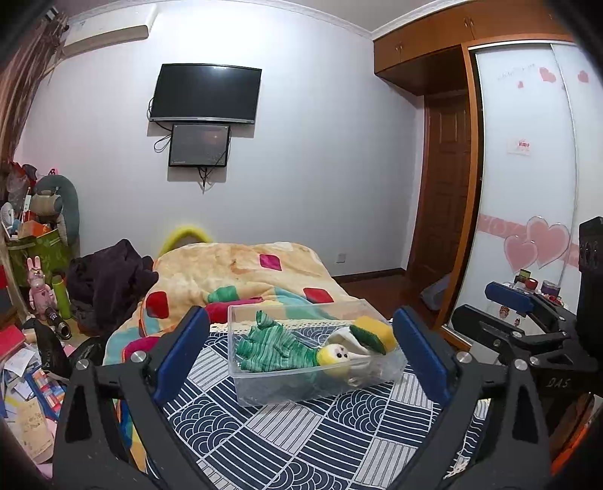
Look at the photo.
**camera to the green striped knitted cloth at pixel (x=271, y=347) distance pls
Reply in plain English.**
Somewhere near 26.3 cm.

**camera to the dark garment at pixel (x=109, y=279) distance pls
Reply in plain English.**
Somewhere near 54.5 cm.

**camera to the colourful blanket at pixel (x=234, y=271) distance pls
Reply in plain English.**
Somewhere near 78.3 cm.

**camera to the yellow-green sponge at pixel (x=373, y=332) distance pls
Reply in plain English.**
Somewhere near 27.3 cm.

**camera to the blue-and-white patterned cloth at pixel (x=302, y=434) distance pls
Reply in plain English.**
Somewhere near 21.1 cm.

**camera to the small yellow-headed doll at pixel (x=334, y=356) distance pls
Reply in plain English.**
Somewhere near 28.0 cm.

**Is it more than 460 cm from the camera to point (x=369, y=249)? True or false?**
False.

**What distance is point (x=380, y=190) from the camera at? Reply in plain English.**
Roughly 203.0 cm from the viewpoint.

